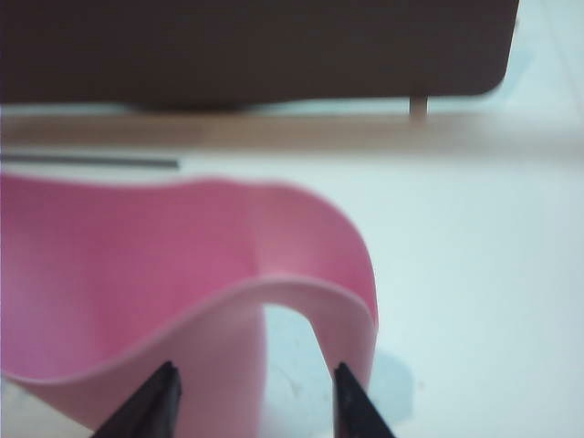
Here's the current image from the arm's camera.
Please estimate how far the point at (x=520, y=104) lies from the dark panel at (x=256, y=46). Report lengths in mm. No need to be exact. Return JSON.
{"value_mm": 373}
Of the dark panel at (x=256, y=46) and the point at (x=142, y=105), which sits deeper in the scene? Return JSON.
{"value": "point at (x=142, y=105)"}
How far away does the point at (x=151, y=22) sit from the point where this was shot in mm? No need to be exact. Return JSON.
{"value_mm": 592}
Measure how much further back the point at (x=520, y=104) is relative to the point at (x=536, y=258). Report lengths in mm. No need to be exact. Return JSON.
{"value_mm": 178}
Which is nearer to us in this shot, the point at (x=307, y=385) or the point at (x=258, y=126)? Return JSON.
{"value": "point at (x=307, y=385)"}
